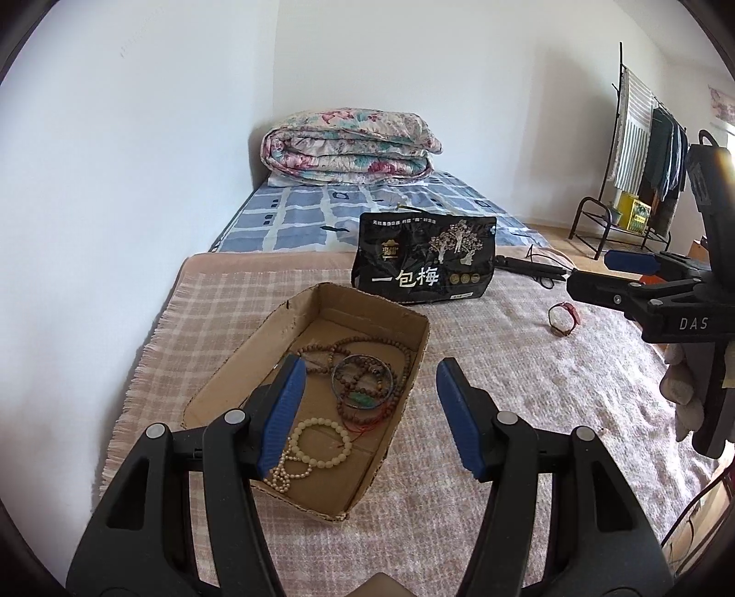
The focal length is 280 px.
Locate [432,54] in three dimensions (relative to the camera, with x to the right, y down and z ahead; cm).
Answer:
(36.4, -134.5, 117.4)

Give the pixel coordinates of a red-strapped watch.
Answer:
(564, 318)

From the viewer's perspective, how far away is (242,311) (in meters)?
0.417

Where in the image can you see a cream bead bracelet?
(322, 443)

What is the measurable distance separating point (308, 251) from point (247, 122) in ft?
2.286

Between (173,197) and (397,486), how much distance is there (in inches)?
23.19

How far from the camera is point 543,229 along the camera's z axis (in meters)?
1.860

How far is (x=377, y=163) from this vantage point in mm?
1101

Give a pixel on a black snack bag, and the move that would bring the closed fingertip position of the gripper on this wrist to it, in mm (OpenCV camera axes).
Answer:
(425, 257), offset (89, -84, 304)

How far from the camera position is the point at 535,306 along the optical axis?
481mm

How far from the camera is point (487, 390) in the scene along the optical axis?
1.061 ft

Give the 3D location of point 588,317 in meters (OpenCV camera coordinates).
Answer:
(0.456, 0.058, 0.456)

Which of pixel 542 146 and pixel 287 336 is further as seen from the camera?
pixel 542 146

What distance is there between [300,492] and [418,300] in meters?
0.335

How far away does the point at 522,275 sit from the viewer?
0.574 metres

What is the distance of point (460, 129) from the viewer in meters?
1.471

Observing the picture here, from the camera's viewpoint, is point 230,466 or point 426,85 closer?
point 230,466

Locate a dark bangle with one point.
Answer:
[364, 381]

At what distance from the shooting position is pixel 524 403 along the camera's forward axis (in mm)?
304

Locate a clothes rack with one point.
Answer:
[643,152]

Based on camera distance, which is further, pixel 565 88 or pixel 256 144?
pixel 565 88

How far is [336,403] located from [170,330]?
286mm

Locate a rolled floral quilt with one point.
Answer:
(349, 147)
